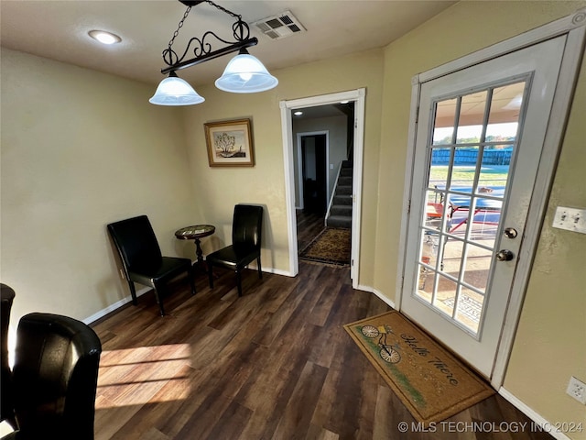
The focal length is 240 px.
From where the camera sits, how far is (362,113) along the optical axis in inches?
86.0

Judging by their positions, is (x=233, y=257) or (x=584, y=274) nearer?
(x=584, y=274)

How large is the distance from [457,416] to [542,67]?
1.87 m

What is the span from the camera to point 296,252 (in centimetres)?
297

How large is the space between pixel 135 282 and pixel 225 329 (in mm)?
1196

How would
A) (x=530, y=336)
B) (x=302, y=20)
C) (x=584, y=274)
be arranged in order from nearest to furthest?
(x=584, y=274)
(x=530, y=336)
(x=302, y=20)

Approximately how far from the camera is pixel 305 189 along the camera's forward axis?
645 centimetres

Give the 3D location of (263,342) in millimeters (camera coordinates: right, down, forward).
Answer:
(-244, 1004, 1955)

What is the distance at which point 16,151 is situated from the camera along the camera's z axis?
1.77 metres

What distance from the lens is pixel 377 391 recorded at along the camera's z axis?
151cm

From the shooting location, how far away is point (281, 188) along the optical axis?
9.02ft

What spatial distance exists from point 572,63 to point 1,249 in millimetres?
3558

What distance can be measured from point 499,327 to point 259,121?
2659mm

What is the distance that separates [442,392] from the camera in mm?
1485

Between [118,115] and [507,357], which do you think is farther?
[118,115]

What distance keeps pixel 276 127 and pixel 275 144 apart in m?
0.17

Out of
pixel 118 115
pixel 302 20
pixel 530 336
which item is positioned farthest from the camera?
pixel 118 115

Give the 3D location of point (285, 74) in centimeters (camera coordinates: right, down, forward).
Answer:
(-8, -147, 241)

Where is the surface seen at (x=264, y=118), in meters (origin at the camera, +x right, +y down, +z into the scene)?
(-0.32, -1.11, 2.61)

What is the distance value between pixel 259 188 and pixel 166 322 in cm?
168

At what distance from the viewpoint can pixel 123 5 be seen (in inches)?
51.6

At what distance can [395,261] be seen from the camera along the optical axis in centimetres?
225

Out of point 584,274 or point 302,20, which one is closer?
point 584,274
